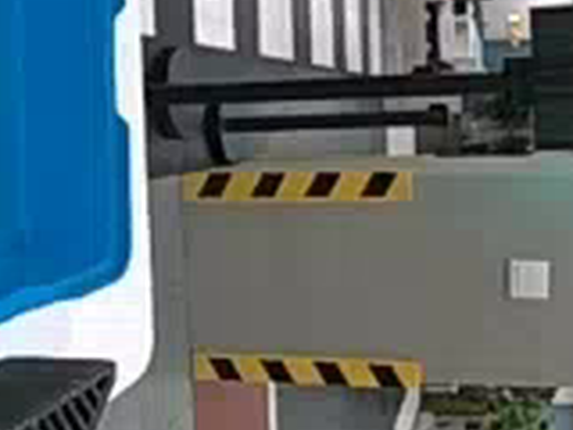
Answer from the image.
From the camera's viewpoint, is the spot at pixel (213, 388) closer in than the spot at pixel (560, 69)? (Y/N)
N.
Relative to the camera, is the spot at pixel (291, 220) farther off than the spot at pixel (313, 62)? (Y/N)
N.
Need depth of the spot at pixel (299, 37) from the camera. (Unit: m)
It's roughly 4.17 m from the lens.
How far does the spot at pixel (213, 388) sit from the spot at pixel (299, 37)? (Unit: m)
Approximately 1.99 m.
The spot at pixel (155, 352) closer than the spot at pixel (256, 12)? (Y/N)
Y.
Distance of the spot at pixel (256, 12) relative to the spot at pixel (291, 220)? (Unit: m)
Around 1.24 m, point to point.
